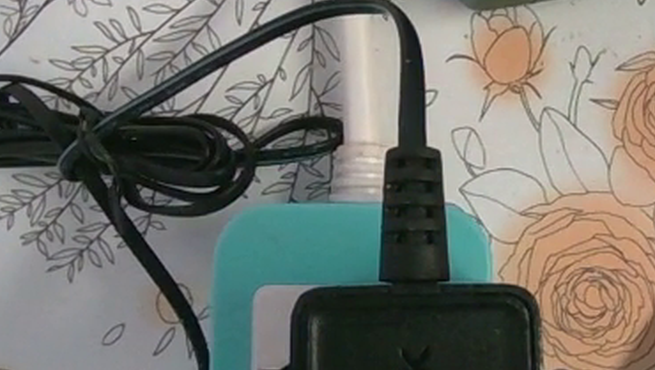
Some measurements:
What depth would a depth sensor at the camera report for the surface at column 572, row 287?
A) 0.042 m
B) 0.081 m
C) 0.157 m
C) 0.157 m
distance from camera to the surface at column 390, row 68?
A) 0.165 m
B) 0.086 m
A) 0.165 m
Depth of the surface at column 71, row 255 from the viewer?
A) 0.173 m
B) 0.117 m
A) 0.173 m
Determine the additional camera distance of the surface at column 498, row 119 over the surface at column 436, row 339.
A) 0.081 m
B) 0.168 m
A) 0.081 m
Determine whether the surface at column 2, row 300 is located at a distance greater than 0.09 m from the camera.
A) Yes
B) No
A) Yes
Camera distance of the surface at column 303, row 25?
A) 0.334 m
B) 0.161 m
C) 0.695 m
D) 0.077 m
B) 0.161 m
